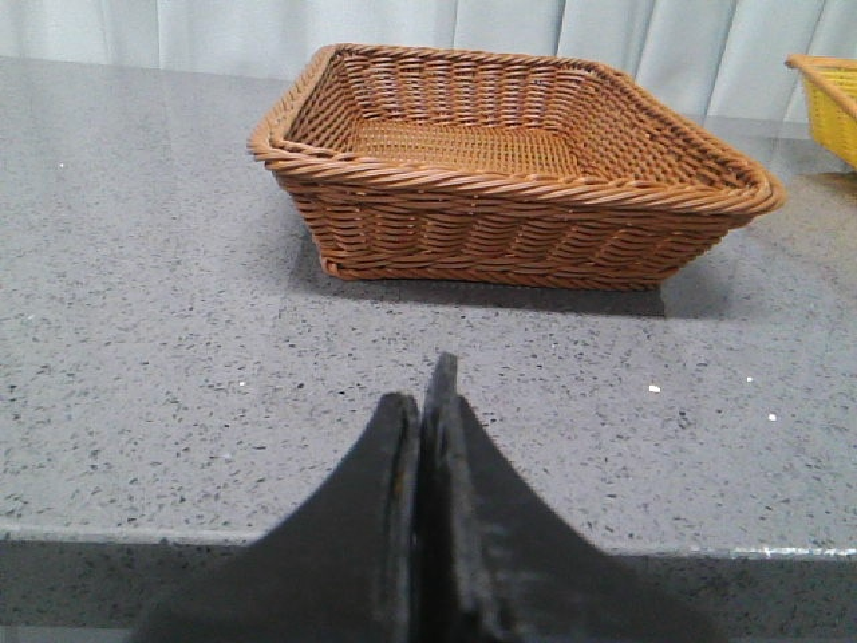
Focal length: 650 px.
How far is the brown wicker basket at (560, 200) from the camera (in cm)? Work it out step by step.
Physical size ≈ 22.9 cm
Edge pixels: (255, 157), (774, 179)
Size in the image = √((774 - 255)² + (179 - 157)²) = 519 px
Depth = focal length × physical size / size in the image = 650 × 22.9 / 519 = 28.7 cm
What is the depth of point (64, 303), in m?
0.28
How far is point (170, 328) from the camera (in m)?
0.27
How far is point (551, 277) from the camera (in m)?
0.32
